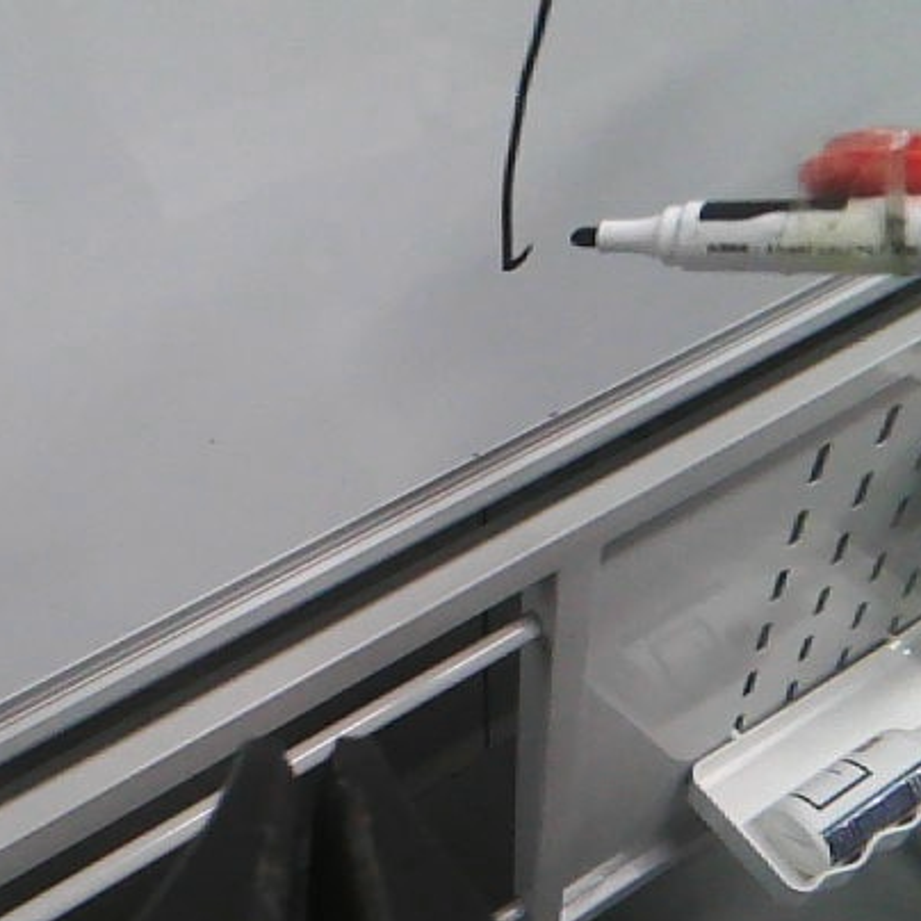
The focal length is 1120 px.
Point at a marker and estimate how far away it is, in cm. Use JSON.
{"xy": [901, 233], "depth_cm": 21.1}
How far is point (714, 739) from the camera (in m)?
0.61
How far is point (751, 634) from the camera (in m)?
0.55
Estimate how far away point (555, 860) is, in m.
0.58
